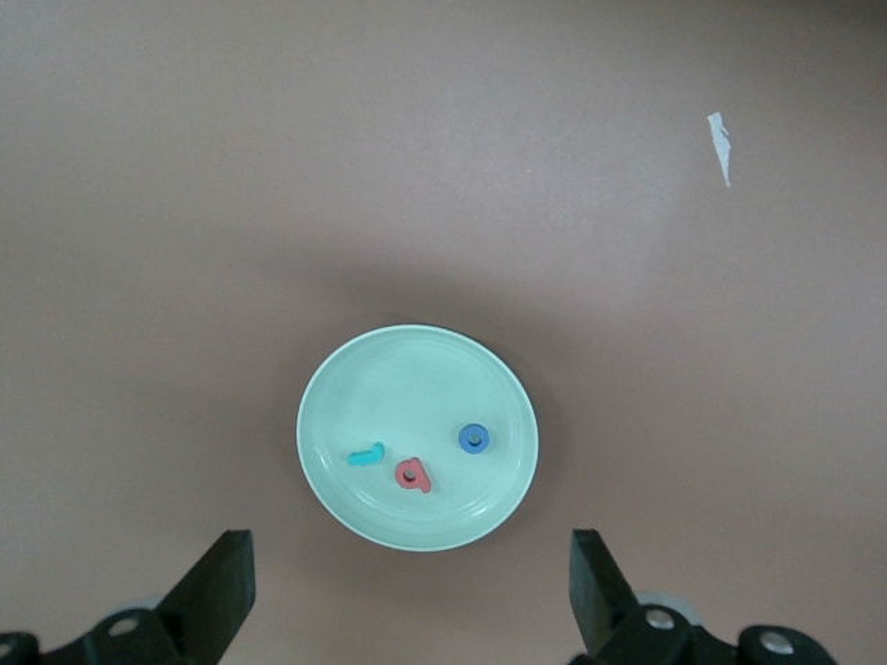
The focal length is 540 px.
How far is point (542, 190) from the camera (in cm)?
41.1
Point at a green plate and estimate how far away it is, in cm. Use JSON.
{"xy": [402, 387], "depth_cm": 45.2}
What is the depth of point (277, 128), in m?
0.416
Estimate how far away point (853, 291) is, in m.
0.409
